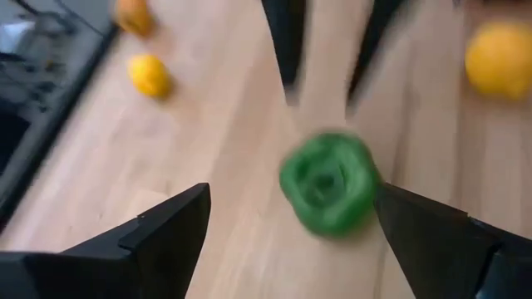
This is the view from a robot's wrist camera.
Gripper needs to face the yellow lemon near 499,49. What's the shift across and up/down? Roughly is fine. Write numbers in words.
Eighteen centimetres right, six centimetres up.
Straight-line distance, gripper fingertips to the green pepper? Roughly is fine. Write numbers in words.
Nine centimetres.
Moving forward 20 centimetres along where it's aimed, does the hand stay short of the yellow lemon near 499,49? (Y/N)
N.
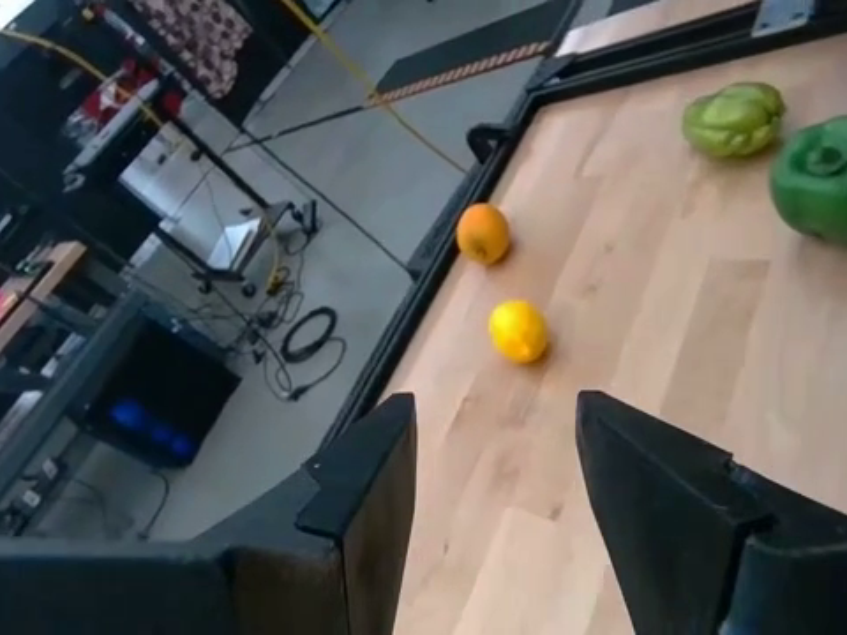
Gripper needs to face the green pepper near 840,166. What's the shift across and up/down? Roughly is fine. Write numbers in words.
Twenty-six centimetres right, two centimetres up.
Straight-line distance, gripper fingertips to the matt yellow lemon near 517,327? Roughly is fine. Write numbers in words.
Forty-one centimetres.
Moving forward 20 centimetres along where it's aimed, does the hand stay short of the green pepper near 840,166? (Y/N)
Y.
